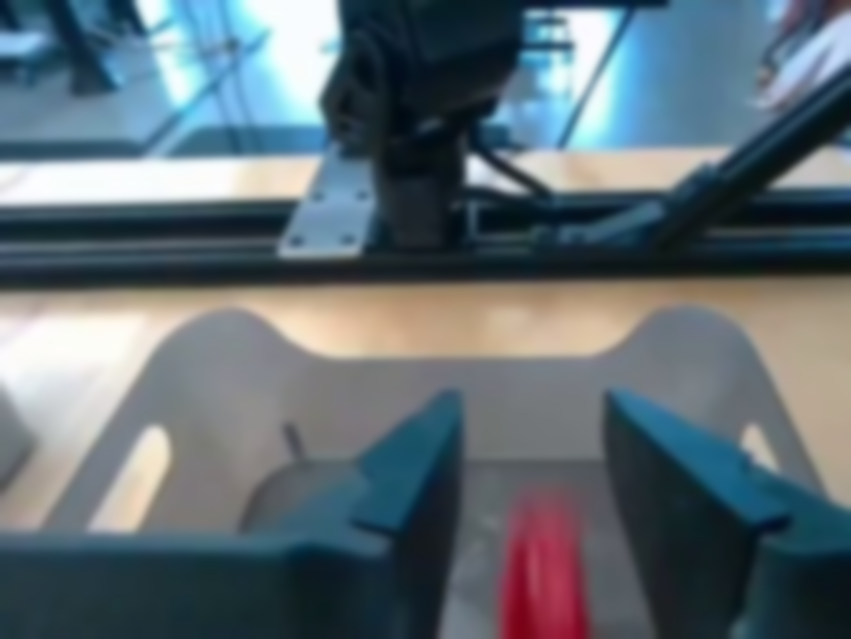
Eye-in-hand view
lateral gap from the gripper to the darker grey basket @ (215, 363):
10 centimetres to the left.
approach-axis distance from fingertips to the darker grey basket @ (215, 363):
9 centimetres.
